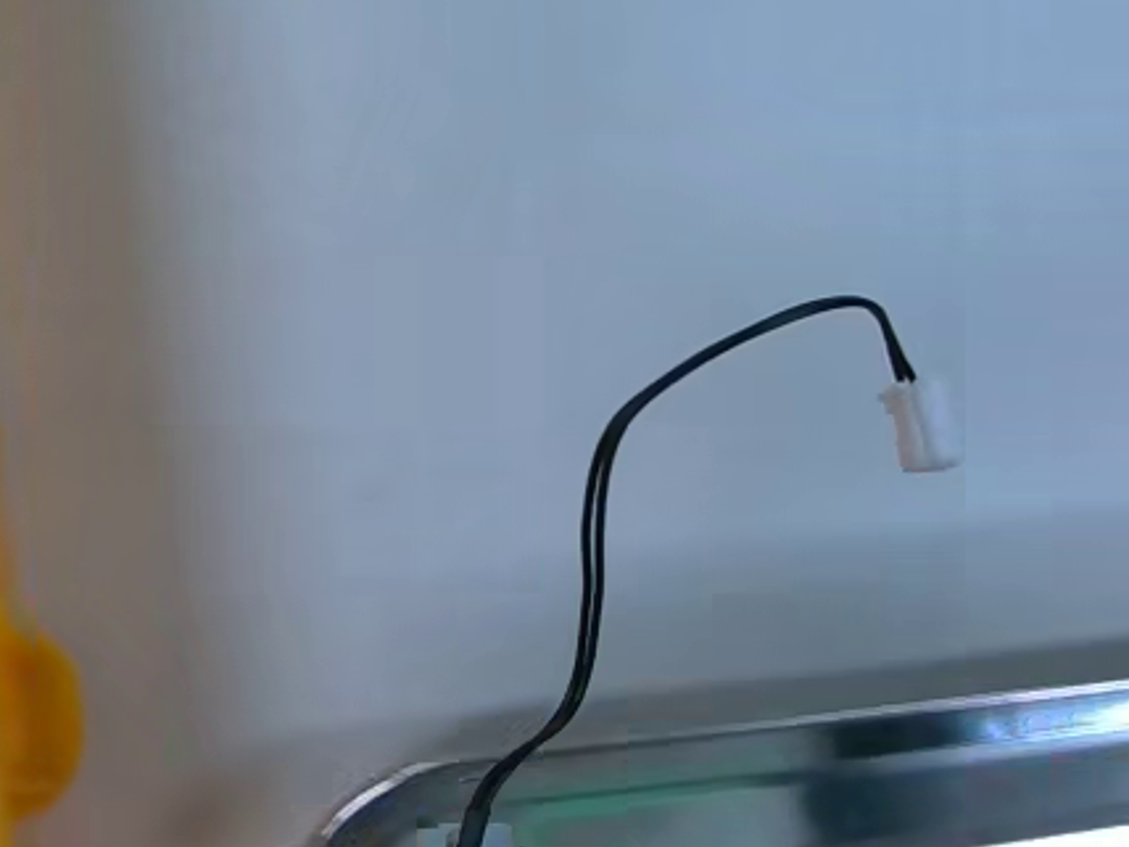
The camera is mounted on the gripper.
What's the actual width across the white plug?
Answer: 1.5 centimetres.
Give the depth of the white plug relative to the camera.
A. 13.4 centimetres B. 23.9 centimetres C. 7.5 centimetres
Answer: B. 23.9 centimetres
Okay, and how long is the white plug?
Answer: 2.2 centimetres.
